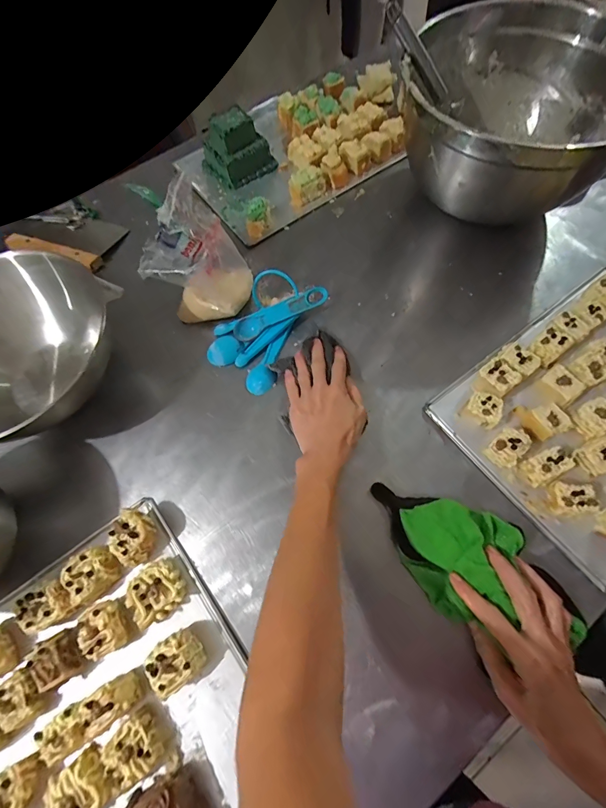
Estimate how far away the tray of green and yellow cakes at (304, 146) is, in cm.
59.8
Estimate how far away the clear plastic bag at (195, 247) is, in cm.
45.5
